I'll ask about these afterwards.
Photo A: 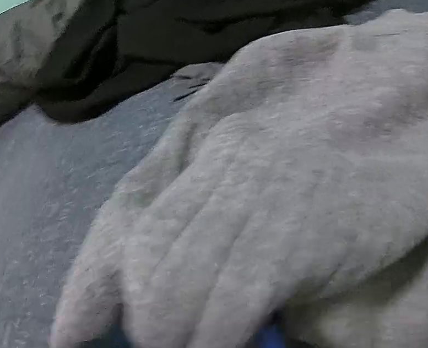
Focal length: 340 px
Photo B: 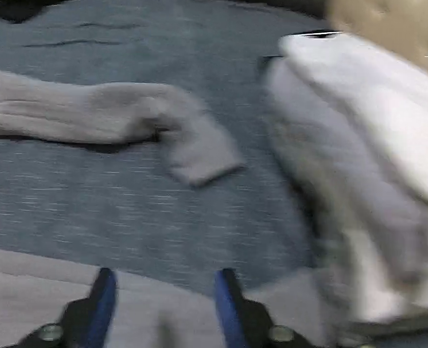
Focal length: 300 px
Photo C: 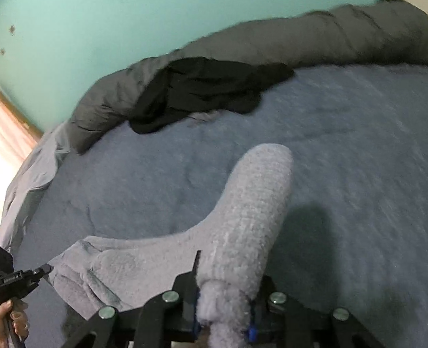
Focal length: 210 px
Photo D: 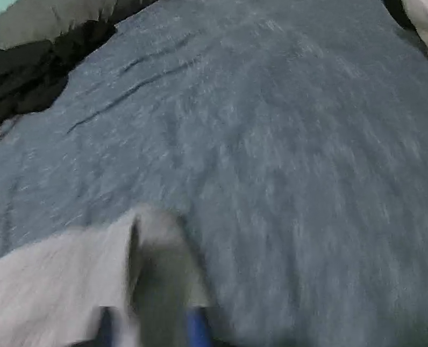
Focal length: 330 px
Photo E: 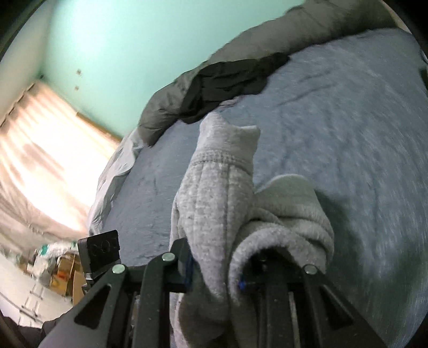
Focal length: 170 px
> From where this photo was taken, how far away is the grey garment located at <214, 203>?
approx. 8.7cm
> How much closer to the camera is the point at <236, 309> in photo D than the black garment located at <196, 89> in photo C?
47.2cm
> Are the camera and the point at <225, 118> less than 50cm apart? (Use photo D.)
yep
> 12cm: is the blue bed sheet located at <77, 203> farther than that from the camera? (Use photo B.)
yep
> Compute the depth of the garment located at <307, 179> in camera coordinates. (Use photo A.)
approx. 12.9cm
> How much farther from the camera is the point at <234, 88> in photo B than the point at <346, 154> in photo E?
28.5cm
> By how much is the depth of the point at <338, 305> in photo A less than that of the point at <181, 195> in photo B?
16.2cm
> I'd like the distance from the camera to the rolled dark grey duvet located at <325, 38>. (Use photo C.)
approx. 51.8cm
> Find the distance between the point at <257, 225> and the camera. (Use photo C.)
approx. 9.4cm
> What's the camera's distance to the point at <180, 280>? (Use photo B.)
approx. 24.0cm
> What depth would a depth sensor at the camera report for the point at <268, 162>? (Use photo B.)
approx. 35.6cm
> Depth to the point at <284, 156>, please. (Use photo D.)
approx. 21.7cm
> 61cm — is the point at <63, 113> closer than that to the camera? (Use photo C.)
nope
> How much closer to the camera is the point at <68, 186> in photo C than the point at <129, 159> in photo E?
39.6cm
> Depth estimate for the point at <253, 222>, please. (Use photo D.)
approx. 19.2cm
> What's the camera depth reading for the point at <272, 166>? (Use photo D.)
approx. 21.5cm
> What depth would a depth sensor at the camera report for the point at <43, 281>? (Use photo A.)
approx. 26.9cm
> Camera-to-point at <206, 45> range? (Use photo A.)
approx. 37.8cm
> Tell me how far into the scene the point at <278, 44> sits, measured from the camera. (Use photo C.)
approx. 59.1cm
